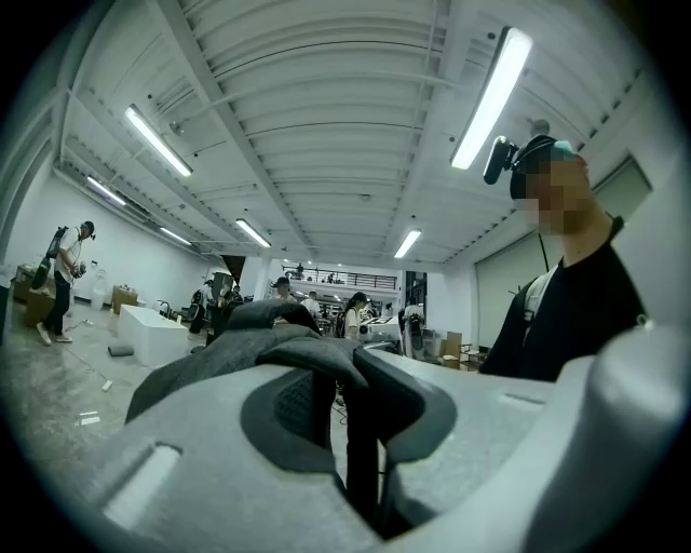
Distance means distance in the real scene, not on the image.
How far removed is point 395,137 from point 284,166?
1.403 meters

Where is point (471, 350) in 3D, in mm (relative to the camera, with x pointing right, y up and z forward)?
(2849, -1717, 2979)

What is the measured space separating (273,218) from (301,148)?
70.73 inches

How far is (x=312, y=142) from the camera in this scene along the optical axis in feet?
4.877

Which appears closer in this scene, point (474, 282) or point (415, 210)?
point (415, 210)

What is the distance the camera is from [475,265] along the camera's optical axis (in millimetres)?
3457

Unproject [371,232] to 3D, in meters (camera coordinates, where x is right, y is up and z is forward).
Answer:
(0.542, 0.867, 3.269)

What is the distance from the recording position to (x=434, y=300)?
449.9 centimetres

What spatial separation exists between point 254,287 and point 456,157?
530.6cm

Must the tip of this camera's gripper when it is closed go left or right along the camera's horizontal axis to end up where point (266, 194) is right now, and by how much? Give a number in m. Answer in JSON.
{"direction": "left", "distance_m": 1.175}

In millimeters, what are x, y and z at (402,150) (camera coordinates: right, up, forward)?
(613, 1348, 1469)

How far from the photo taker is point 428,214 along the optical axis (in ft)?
8.024

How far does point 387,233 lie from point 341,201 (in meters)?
1.237

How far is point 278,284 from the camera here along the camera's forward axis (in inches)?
90.18

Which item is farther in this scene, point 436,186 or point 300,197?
point 300,197

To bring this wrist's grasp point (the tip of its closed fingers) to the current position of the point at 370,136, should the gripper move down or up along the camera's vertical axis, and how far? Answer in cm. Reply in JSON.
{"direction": "up", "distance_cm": 146.5}

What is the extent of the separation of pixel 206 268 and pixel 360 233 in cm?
552.8

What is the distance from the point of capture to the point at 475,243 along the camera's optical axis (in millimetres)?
3015

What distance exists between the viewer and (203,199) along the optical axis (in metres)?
2.460

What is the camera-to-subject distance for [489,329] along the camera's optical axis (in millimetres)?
2828

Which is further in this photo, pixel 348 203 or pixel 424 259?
pixel 424 259

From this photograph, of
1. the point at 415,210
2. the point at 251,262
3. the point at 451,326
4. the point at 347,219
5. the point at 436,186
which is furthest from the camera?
the point at 251,262

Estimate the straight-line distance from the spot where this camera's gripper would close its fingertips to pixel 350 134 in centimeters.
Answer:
195.5

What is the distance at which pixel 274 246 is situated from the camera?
172.28 inches

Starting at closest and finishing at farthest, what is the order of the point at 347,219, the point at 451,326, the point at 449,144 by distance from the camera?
1. the point at 449,144
2. the point at 347,219
3. the point at 451,326

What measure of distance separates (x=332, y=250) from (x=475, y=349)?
429.8cm

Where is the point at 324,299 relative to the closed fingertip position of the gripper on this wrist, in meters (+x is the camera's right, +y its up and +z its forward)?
(-0.573, -0.613, 4.214)
